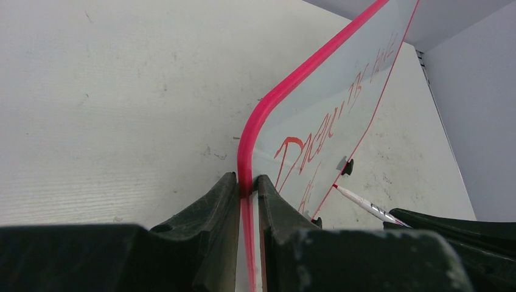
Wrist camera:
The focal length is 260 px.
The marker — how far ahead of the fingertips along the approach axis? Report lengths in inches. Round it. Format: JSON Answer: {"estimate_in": 2}
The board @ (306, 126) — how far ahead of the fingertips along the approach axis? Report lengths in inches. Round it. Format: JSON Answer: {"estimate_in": 2}
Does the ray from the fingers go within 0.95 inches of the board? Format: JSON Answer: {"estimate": false}
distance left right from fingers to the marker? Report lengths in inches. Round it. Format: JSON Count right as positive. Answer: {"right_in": 5}
